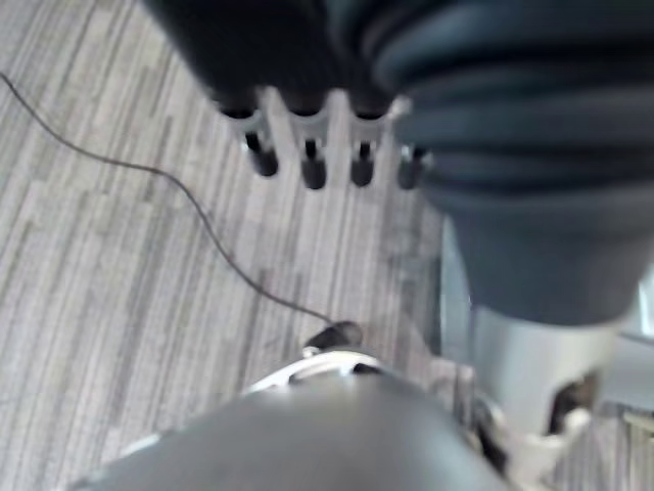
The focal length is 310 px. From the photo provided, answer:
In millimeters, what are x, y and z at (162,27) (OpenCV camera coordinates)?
(-36, -47, 63)

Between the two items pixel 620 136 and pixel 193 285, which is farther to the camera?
pixel 193 285

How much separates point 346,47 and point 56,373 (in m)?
0.685

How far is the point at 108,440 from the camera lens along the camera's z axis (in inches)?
19.67

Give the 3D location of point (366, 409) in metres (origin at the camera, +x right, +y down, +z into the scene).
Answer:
(0.010, 0.052, 0.102)

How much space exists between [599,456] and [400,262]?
1.886 feet

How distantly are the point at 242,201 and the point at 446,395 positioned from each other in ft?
1.816

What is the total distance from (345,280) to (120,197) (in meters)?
0.452

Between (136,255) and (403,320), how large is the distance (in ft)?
1.698

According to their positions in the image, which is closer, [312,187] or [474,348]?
[474,348]

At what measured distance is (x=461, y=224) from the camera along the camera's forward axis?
0.217 ft

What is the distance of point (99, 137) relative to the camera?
23.13 inches

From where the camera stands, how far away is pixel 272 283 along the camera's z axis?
0.590 meters

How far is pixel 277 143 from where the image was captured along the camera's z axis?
64.6 centimetres

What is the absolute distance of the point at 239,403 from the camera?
0.111 meters

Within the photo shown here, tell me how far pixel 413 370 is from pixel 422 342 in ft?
0.190

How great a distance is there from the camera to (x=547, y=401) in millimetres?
75

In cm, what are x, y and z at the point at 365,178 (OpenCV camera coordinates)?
(1.5, -3.9, 15.8)

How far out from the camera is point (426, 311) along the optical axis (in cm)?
63.0

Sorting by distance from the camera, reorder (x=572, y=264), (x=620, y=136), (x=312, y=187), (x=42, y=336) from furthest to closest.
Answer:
(x=42, y=336), (x=312, y=187), (x=572, y=264), (x=620, y=136)

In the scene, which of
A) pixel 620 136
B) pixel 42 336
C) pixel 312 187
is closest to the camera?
pixel 620 136

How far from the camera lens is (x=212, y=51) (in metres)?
0.067

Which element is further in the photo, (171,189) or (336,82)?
(171,189)
